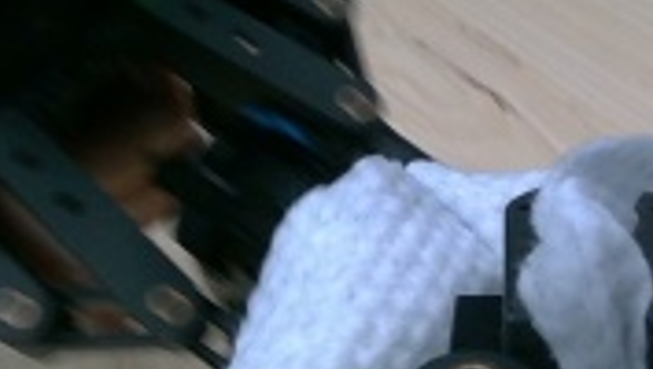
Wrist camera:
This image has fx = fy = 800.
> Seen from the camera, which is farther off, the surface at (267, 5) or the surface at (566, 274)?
The surface at (267, 5).
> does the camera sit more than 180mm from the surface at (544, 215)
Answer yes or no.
No.
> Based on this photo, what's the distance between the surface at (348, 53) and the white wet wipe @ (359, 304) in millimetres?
80mm.
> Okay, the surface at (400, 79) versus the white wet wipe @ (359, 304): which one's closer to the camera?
The white wet wipe @ (359, 304).
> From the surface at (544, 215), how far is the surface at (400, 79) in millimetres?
318mm.
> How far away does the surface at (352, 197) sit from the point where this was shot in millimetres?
99mm.
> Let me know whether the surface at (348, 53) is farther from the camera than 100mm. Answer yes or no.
Yes.
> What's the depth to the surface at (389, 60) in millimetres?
415mm.
